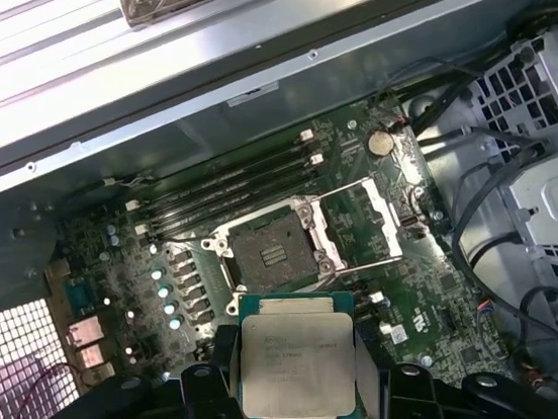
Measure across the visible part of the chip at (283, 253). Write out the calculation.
Real size ≈ 6.0 cm
Edges: (239, 271), (309, 244)
Apparent size = sqrt((309 - 239)^2 + (271 - 244)^2) = 75 px
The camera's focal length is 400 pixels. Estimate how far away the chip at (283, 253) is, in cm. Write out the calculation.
Depth = focal length * real size / apparent size = 400 * 6.0 / 75 = 32.0 cm
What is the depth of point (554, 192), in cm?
24.1
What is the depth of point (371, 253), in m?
0.32
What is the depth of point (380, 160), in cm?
32.7
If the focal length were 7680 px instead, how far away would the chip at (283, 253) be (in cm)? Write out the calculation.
Depth = focal length * real size / apparent size = 7680 * 6.0 / 75 = 614.4 cm
